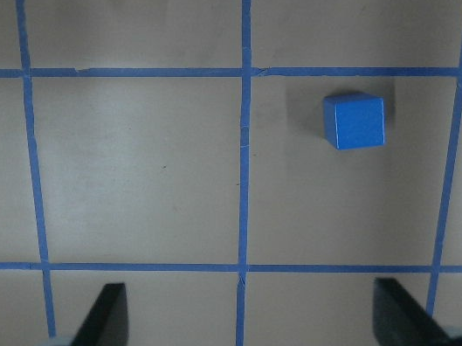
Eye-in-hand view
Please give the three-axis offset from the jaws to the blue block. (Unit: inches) right by 4.9 inches / up by 2.2 inches / forward by 10.2 inches
